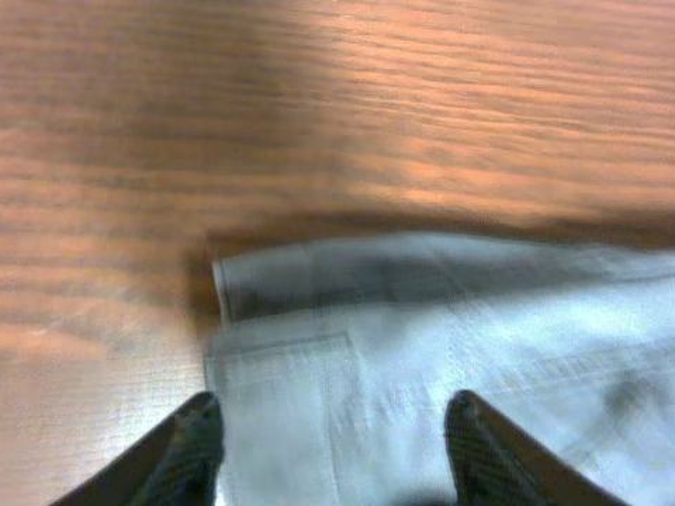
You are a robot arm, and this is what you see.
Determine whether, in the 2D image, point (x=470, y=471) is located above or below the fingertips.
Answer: below
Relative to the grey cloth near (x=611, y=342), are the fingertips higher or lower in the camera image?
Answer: lower
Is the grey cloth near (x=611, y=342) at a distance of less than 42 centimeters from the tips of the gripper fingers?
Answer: yes
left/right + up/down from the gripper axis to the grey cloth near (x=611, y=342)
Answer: right by 14.7 centimeters, then down by 7.7 centimeters
